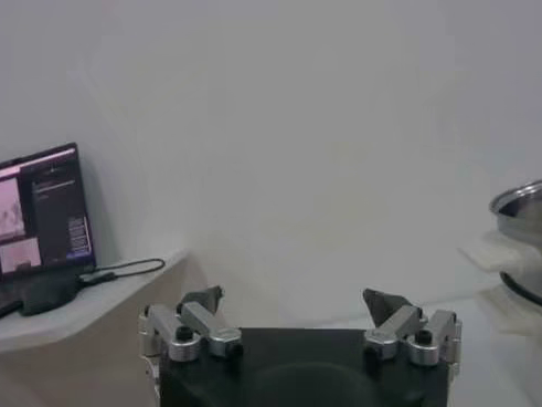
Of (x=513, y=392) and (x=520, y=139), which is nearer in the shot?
(x=513, y=392)

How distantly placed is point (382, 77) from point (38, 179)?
739 millimetres

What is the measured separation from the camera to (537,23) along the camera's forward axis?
610 mm

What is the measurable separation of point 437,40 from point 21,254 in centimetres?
93.8

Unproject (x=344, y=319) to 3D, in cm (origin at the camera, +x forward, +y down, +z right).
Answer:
(71.6, 22.9, 14.7)

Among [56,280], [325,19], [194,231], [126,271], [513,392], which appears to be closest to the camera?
[513,392]

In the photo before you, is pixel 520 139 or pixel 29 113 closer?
pixel 520 139

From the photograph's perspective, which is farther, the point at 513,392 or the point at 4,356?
the point at 4,356

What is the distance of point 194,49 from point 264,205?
1.105 ft

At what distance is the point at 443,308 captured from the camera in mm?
662

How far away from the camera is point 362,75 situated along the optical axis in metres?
0.673

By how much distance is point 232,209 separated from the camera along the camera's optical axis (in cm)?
74.0

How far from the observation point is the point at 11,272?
791 mm

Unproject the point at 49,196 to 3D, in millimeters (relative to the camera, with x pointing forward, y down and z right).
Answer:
(780, -15, -471)

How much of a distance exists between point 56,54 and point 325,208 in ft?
2.142

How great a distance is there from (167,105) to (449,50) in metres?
0.544

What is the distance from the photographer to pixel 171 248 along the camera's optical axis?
2.529ft

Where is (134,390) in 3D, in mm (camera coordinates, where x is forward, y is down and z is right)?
(819, 424, -310)

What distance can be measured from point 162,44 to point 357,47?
15.08 inches

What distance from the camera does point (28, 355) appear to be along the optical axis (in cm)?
86.3

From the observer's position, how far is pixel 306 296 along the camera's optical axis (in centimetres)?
73.0

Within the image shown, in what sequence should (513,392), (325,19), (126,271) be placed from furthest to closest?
1. (325,19)
2. (126,271)
3. (513,392)

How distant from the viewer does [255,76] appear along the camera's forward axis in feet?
2.324
